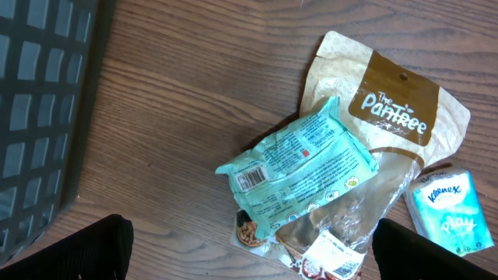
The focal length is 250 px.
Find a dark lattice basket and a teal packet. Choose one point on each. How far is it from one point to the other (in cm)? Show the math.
Dark lattice basket: at (54, 30), depth ≈ 18.3 cm
Teal packet: at (310, 162), depth ≈ 21.4 cm
Offset in the image plane ≈ 21.8 cm
Depth offset = 21.4 - 18.3 = 3.1 cm
Total distance = sqrt(offset in the image plane^2 + depth offset^2) = sqrt(21.8^2 + 3.1^2) = 22.0 cm
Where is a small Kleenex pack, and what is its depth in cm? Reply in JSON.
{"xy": [445, 209], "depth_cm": 22.1}
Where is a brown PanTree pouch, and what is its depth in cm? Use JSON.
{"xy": [407, 119], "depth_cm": 20.5}
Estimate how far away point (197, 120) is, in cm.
26.5
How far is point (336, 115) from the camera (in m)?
0.207
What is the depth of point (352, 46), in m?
0.222
